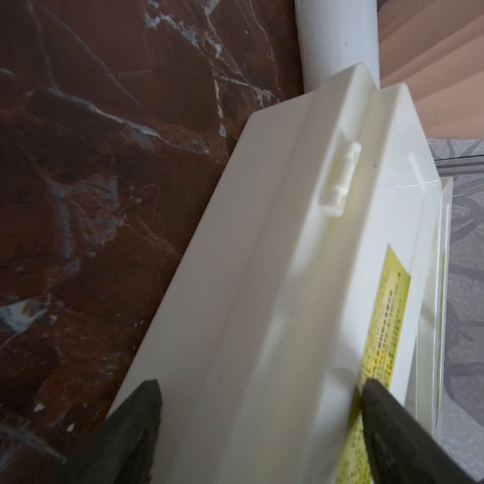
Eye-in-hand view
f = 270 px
In the photo, the yellow-green label at (x=382, y=341) is found to the right of the gripper.
The remaining forward travel before the fingers are even with the yellow-green label at (x=382, y=341) is 1.5 centimetres.
